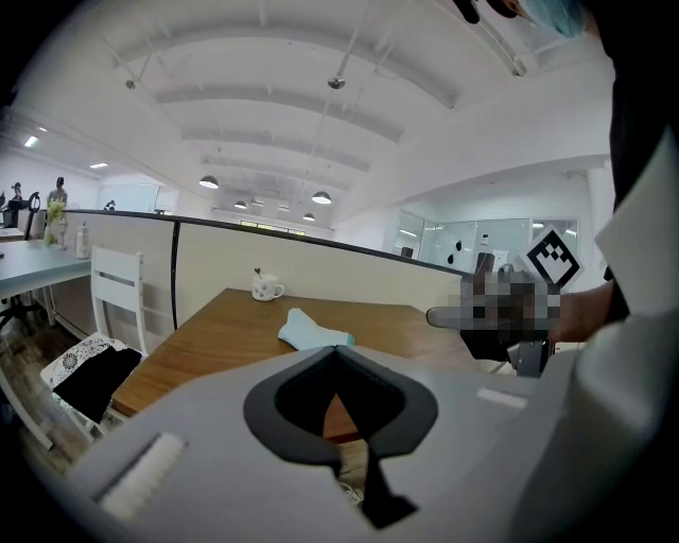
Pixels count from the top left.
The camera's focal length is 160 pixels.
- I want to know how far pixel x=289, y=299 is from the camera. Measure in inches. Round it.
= 26
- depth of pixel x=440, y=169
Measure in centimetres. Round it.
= 205
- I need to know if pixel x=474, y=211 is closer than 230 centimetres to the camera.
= No.
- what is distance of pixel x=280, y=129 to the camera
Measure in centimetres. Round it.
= 285
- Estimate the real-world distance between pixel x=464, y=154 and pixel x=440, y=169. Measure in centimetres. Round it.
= 48
